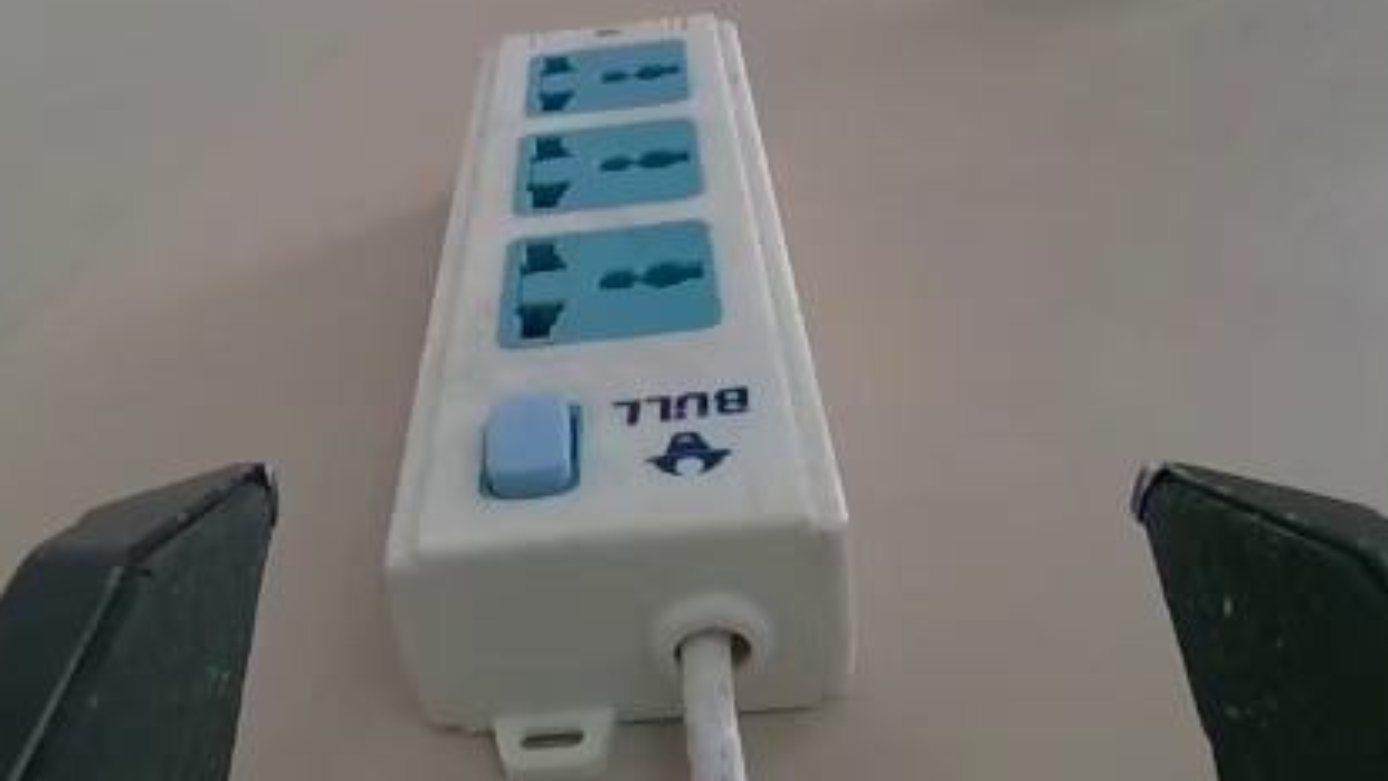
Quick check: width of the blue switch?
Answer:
1.2 centimetres.
